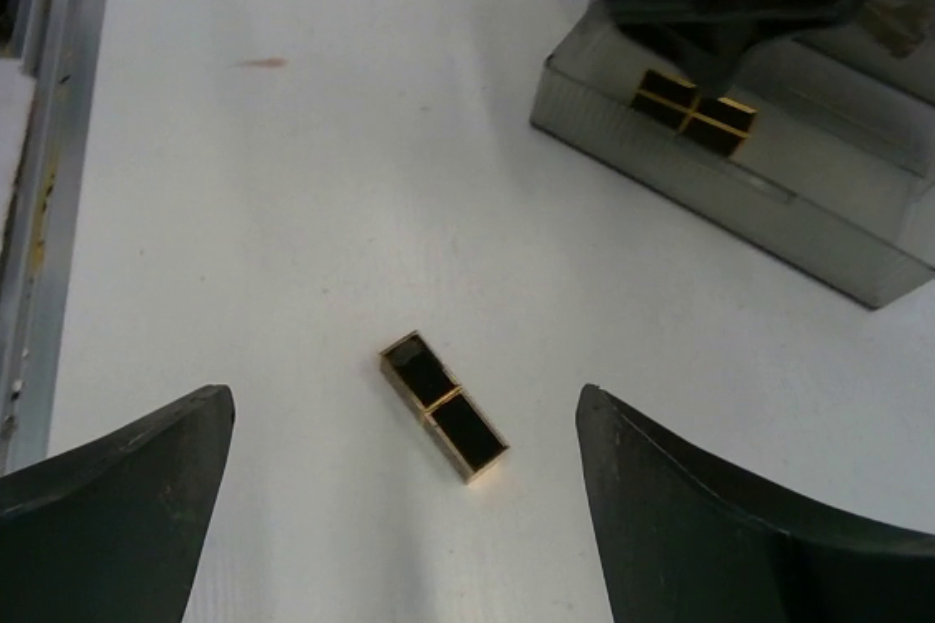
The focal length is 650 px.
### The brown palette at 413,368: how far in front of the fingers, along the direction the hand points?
Close to 10.4 cm.

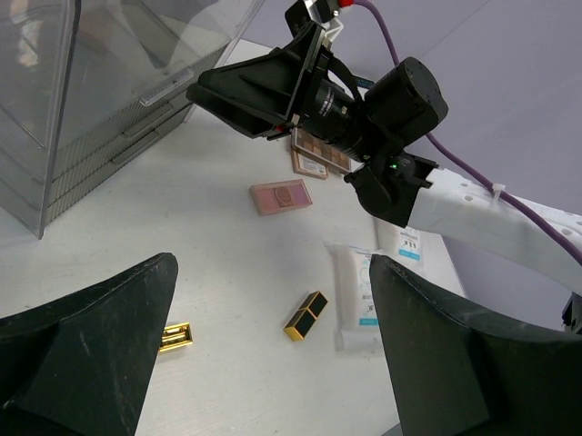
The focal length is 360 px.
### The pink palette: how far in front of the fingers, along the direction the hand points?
Close to 30.5 cm.

